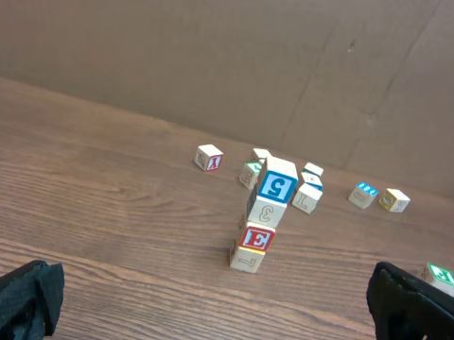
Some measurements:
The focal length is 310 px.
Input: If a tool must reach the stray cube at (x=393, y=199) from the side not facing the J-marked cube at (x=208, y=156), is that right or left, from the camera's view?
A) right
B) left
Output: A
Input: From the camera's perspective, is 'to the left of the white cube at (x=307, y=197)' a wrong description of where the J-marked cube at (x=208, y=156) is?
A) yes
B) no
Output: B
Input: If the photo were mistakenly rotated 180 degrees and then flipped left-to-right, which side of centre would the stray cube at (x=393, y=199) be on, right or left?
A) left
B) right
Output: B
